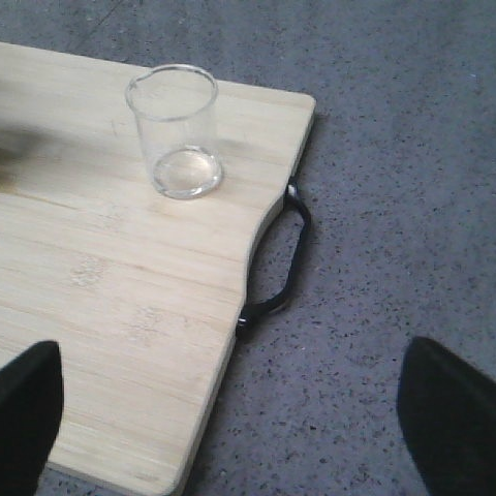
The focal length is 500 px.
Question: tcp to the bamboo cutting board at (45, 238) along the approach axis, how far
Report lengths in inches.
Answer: around 6.5 in

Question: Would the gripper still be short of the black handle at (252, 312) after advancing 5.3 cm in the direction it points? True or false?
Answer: true

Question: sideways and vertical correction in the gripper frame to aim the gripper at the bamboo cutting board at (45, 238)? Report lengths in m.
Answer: left: 0.105 m, then down: 0.028 m

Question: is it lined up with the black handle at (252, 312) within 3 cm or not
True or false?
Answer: false

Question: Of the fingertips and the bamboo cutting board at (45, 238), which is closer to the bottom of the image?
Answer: the fingertips

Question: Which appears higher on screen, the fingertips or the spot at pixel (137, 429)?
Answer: the fingertips

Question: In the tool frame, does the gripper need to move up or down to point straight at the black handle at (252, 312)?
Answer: down

